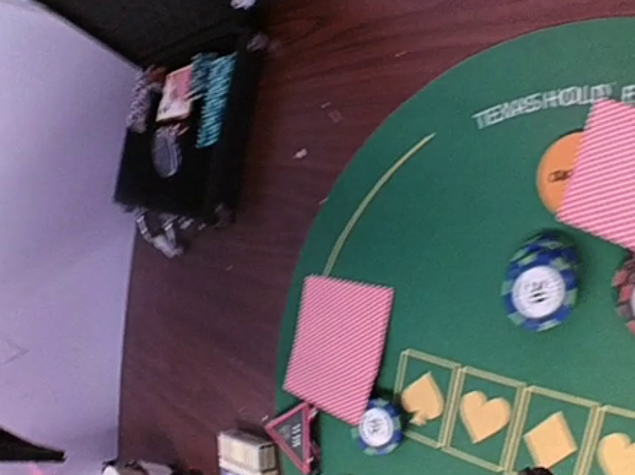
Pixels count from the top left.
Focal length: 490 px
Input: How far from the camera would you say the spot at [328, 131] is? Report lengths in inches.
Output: about 15.8 in
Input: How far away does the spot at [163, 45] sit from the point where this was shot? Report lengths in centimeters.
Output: about 60.1 cm
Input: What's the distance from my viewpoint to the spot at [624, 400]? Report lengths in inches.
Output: about 8.2 in
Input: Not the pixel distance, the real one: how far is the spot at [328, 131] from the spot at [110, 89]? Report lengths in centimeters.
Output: about 45.4 cm
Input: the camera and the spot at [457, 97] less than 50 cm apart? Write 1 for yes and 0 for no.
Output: 1
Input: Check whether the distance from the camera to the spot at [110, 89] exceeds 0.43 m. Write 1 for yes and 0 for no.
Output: 1
